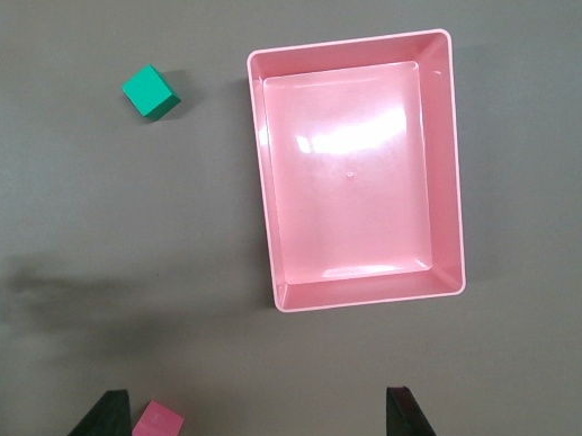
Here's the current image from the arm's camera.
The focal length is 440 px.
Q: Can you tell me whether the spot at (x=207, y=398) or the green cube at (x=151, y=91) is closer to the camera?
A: the green cube at (x=151, y=91)
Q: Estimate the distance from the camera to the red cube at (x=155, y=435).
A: 61.3 cm
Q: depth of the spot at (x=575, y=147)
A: 62.1 cm
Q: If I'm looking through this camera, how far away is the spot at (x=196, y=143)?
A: 62.9 cm
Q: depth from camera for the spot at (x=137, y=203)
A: 63.9 cm
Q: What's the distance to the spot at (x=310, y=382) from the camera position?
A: 66.6 cm
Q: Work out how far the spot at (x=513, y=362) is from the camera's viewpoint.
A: 65.7 cm
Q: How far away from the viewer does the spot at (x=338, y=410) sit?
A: 67.0 cm
